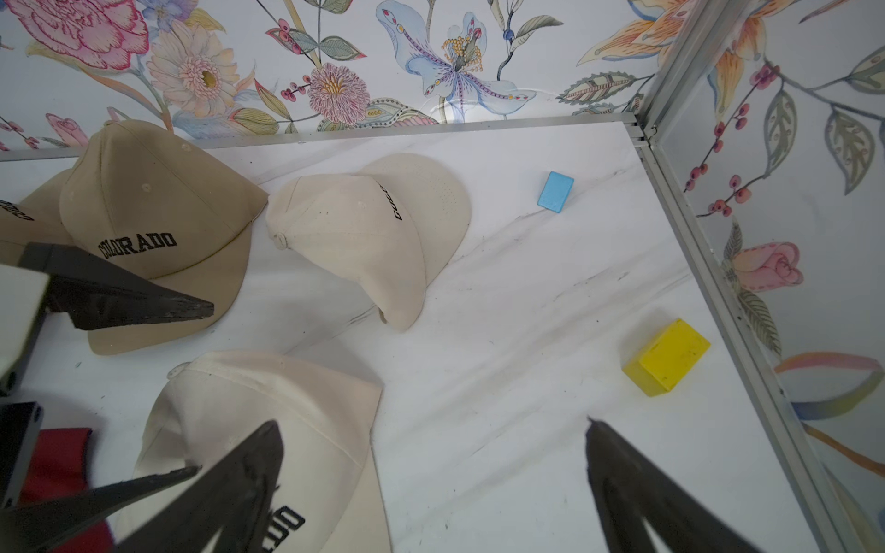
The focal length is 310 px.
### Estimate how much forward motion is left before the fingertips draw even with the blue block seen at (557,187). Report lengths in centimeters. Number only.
30.5

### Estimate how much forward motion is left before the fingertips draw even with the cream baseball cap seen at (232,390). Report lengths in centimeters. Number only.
8.0

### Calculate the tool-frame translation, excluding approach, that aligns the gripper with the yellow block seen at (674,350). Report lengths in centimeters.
right 20.4; down 8.9

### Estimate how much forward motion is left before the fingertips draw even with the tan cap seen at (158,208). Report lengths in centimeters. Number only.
24.9

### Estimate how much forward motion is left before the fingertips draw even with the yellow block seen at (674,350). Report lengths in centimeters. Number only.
14.3

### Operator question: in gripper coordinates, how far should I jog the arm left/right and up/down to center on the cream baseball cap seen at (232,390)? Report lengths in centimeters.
left 13.0; down 6.8

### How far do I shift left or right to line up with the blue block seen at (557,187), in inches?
right 5.7

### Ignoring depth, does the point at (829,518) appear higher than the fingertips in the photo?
no

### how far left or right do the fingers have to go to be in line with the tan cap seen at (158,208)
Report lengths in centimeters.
left 28.9

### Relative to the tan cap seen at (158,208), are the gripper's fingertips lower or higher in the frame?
lower

